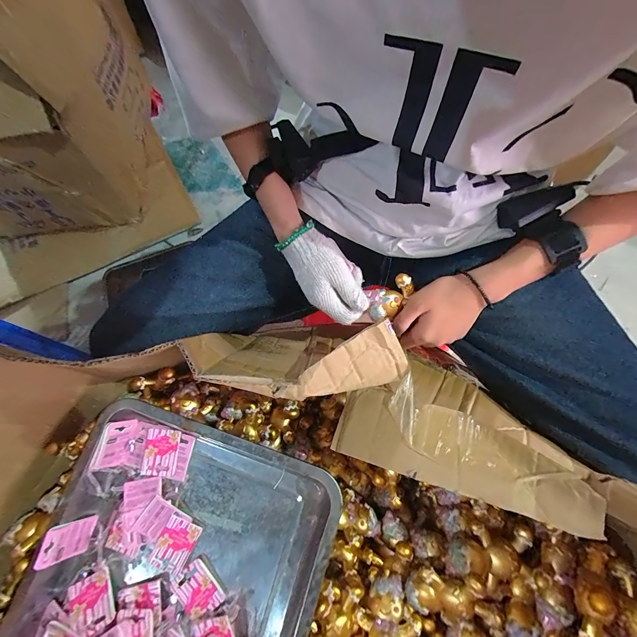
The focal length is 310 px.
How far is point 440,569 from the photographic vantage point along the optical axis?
0.416m

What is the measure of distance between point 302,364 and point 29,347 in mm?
663

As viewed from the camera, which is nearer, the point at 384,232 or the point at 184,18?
the point at 184,18

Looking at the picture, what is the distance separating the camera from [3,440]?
15.37 inches

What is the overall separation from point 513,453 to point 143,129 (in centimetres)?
135.3

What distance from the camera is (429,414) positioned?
0.352 metres

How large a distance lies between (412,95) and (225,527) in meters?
0.526

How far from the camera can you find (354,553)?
0.439 m

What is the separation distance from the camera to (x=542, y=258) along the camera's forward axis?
319 millimetres

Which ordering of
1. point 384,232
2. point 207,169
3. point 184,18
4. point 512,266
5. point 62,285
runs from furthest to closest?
point 207,169
point 62,285
point 384,232
point 512,266
point 184,18

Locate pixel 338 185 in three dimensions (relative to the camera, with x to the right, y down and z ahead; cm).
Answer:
(2.4, -16.2, 37.6)

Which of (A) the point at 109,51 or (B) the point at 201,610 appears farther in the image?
(A) the point at 109,51

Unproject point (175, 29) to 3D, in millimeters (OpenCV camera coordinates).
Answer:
(-108, -218, 233)

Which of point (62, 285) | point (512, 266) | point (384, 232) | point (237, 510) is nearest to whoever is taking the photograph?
point (512, 266)

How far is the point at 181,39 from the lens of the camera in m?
0.242

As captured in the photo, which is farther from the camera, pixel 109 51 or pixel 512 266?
pixel 109 51

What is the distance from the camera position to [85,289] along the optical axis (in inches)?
40.33

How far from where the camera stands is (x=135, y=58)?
113.0cm

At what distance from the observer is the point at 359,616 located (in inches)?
15.66

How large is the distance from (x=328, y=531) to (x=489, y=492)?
0.602 ft

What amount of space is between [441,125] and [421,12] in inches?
2.95

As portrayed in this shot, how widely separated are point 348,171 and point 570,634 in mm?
559

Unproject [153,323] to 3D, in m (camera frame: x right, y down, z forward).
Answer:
(-0.219, 0.007, 0.410)
